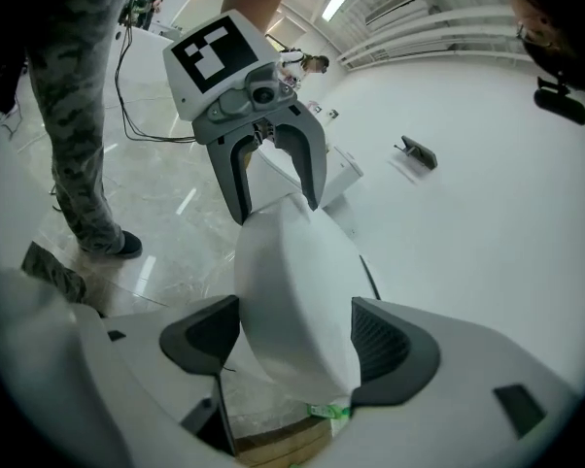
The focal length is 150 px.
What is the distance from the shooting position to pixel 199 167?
0.880 meters

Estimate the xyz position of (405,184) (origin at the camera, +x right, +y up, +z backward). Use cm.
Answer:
(64.7, 27.4, -68.0)

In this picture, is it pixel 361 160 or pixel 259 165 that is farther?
pixel 361 160

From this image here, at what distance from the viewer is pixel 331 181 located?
82.2 centimetres

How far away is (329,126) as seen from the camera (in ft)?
5.832

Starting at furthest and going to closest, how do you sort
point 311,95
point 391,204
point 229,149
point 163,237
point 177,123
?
point 311,95 > point 177,123 > point 391,204 > point 163,237 > point 229,149

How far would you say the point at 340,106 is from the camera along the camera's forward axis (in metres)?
1.835

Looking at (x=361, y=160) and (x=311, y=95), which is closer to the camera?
(x=361, y=160)

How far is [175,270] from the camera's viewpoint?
514 mm

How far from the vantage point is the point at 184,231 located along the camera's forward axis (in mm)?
618

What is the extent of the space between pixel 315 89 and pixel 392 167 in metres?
3.991

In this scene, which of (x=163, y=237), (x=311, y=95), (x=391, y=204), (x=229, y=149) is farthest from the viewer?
(x=311, y=95)

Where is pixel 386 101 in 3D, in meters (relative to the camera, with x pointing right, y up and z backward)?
(1.001, 1.406, -1.040)

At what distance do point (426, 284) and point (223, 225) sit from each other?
103.4cm

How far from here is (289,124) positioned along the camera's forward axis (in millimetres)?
120

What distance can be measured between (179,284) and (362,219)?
993 mm

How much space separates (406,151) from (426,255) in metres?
0.669

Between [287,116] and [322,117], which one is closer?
[287,116]

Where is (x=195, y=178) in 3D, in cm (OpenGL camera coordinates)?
(-63.3, 35.7, -81.6)

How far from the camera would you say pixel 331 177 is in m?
0.824

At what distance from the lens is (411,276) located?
516 mm

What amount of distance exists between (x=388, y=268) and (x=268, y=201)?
0.780 m

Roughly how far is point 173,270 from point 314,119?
27.52 inches
